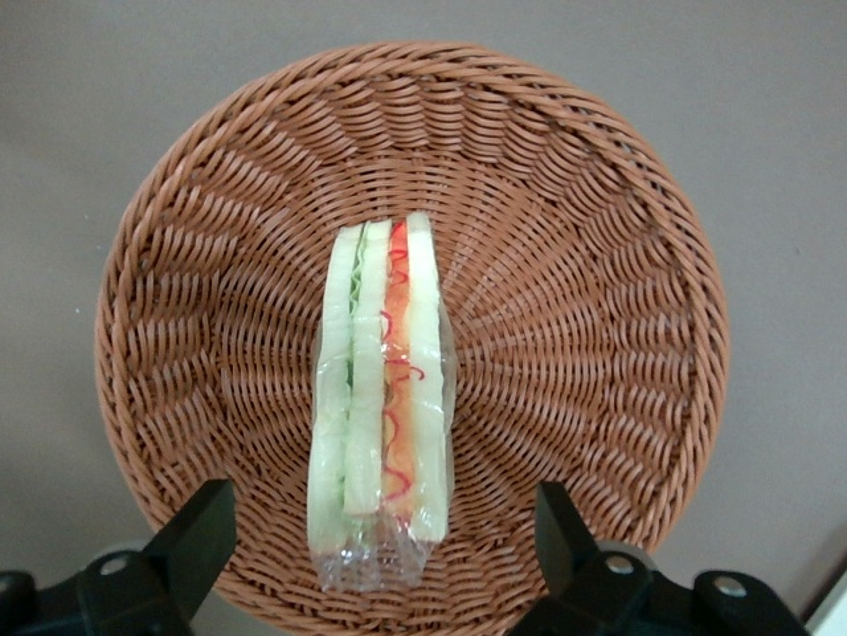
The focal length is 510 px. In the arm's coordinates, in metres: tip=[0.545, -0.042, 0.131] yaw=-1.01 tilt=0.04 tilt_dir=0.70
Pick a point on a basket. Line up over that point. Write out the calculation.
Basket: at (580, 284)
Where the gripper would land: (391, 474)
Offset right in the picture ≈ 0.093 m
Offset up in the picture ≈ 0.058 m
Picture right, in the arm's axes = (cos(yaw), sin(yaw)) = (cos(-1.01), sin(-1.01)) = (0.532, -0.847)
Picture up, in the arm's axes = (-sin(yaw), cos(yaw)) = (0.847, 0.532)
Move = offset right × picture right + offset up × picture up = 0.093 × (0.532, -0.847) + 0.058 × (0.847, 0.532) = (0.099, -0.048) m
Goal = tip + move = (0.545, -0.042) + (0.099, -0.048) = (0.644, -0.090) m
Distance to move = √(0.099² + (-0.048)²) = 0.110 m
Lined up already (within 0.02 m)? 0.110 ≥ 0.02, so no
